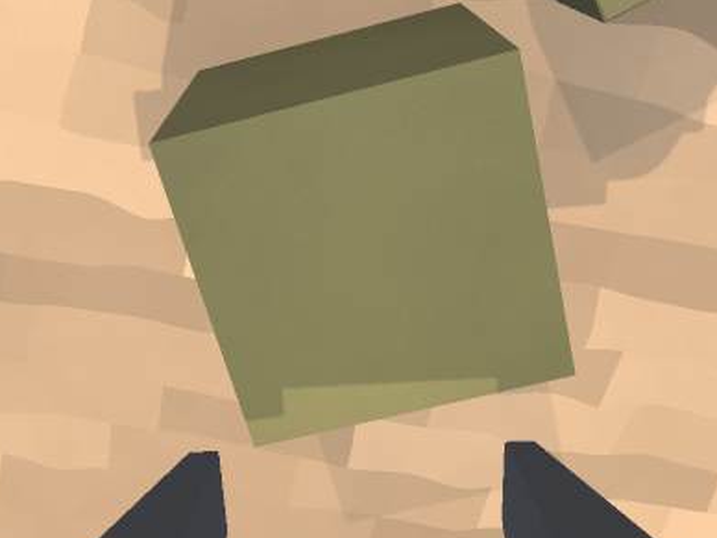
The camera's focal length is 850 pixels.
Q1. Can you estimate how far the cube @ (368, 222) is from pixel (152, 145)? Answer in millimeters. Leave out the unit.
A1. 39

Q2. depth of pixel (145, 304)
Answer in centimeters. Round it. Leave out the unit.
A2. 22

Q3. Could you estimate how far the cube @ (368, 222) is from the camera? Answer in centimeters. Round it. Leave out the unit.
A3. 15

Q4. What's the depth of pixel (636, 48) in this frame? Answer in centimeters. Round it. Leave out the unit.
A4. 20

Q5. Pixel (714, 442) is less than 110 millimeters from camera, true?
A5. no

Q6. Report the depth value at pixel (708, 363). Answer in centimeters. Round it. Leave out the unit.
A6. 24

